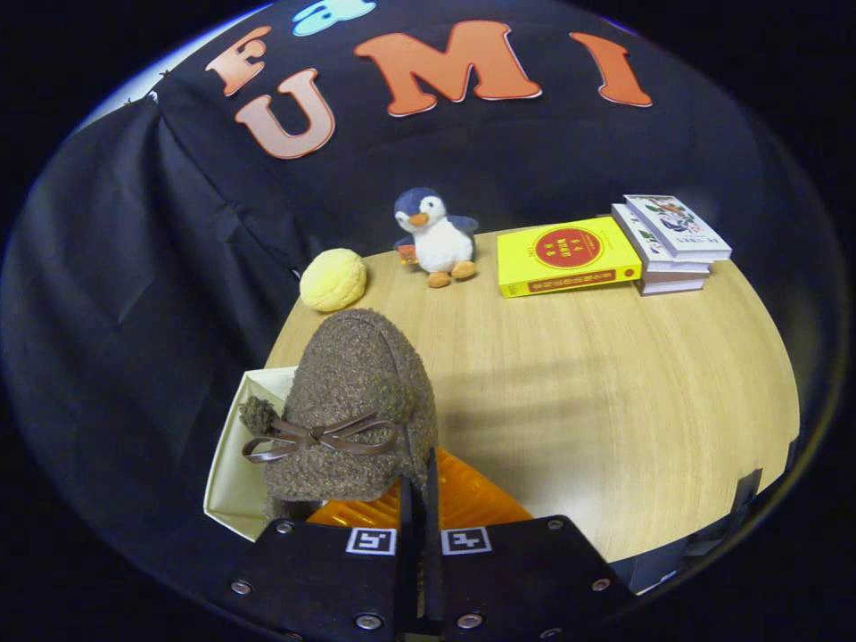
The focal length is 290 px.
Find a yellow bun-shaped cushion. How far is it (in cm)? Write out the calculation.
Position in the image: (332, 283)
Opposite edges: (300, 279), (366, 279)
Apparent size = 366 - 300 = 66 px
Actual size ~ 15.4 cm
Depth = focal length * actual size / apparent size = 290 * 15.4 / 66 = 67.7 cm
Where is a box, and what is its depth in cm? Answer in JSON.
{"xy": [573, 255], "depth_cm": 46.4}
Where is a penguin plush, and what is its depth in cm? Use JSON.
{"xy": [442, 230], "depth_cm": 55.5}
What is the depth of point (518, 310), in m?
0.50
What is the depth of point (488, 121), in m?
0.51
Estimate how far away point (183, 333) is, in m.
0.80
